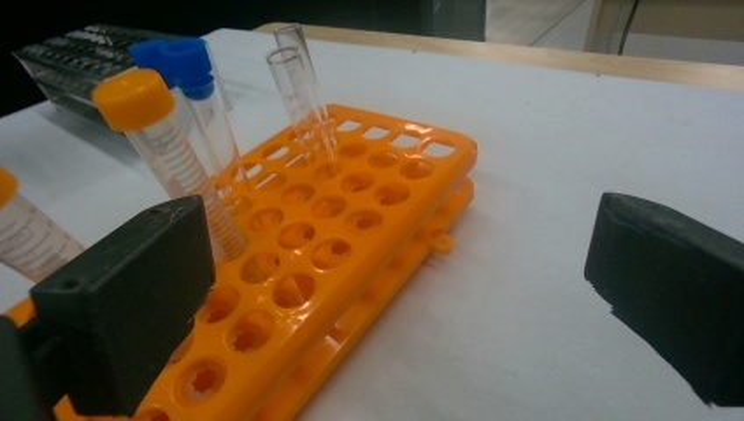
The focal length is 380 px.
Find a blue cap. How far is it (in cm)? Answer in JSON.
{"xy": [185, 53], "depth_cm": 14.0}
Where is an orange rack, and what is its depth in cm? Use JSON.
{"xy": [344, 228], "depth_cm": 17.6}
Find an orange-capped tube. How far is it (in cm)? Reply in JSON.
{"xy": [39, 248], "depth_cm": 10.9}
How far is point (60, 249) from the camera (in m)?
0.114
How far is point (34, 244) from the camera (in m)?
0.107
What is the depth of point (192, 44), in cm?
14.4
